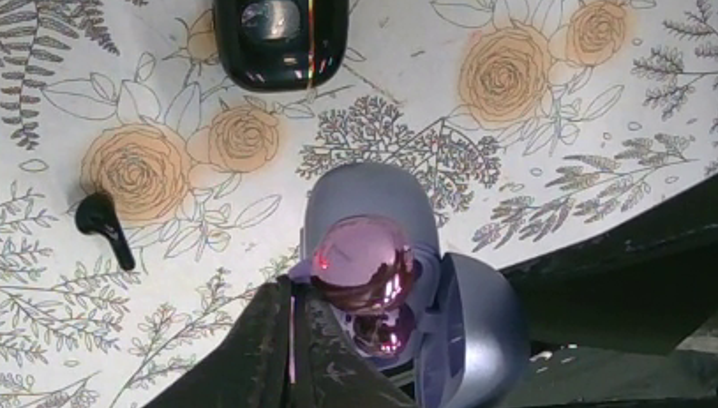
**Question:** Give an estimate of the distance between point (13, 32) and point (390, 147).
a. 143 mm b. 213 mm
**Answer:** a.

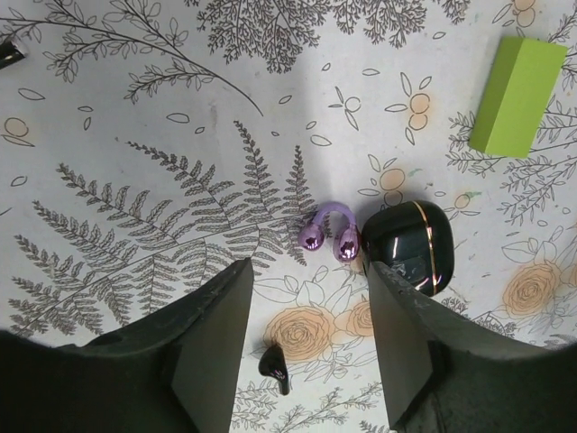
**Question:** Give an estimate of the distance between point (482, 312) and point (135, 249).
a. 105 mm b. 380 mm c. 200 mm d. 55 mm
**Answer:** c.

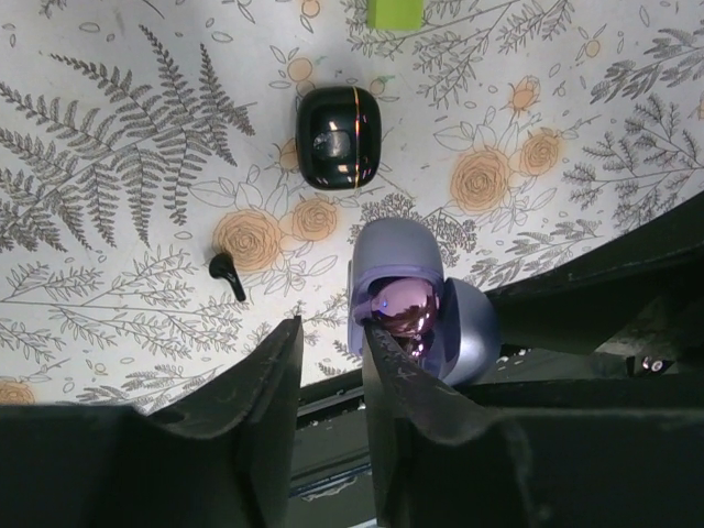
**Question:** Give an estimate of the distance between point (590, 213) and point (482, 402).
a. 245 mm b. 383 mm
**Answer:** a.

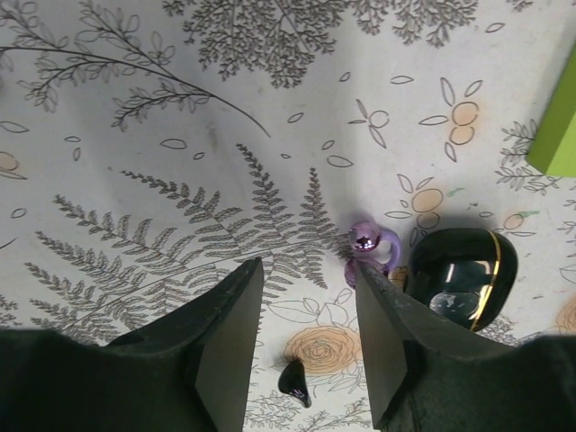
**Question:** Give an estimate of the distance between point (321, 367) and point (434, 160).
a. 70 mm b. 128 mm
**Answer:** b.

